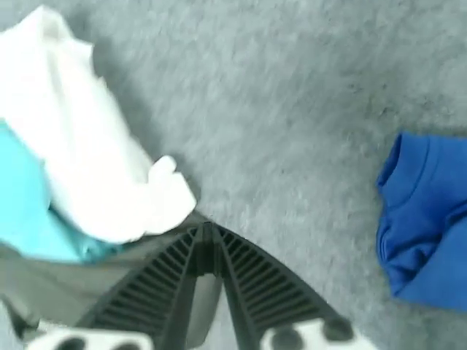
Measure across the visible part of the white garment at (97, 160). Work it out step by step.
Physical span ≈ 18.2 cm
Opposite edges: (5, 31), (149, 233)
Span in pixels = sqrt((149 - 5)^2 + (233 - 31)^2) = 248 px
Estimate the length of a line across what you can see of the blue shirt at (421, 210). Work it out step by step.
Physical span ≈ 11.5 cm
Opposite edges: (421, 136), (421, 302)
Span in pixels = 302 - 136 = 166 px
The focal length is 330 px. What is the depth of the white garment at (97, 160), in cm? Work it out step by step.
Depth = focal length * physical span / span in pixels = 330 * 18.2 / 248 = 24.2 cm
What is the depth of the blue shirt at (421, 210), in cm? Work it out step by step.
Depth = focal length * physical span / span in pixels = 330 * 11.5 / 166 = 22.9 cm
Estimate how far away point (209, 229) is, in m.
0.127
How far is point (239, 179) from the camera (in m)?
0.262
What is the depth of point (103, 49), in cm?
27.3
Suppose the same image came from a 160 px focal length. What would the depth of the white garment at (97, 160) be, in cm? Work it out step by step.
Depth = focal length * physical span / span in pixels = 160 * 18.2 / 248 = 11.7 cm
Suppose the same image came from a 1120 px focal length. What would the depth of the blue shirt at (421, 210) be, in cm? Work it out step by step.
Depth = focal length * physical span / span in pixels = 1120 * 11.5 / 166 = 77.6 cm
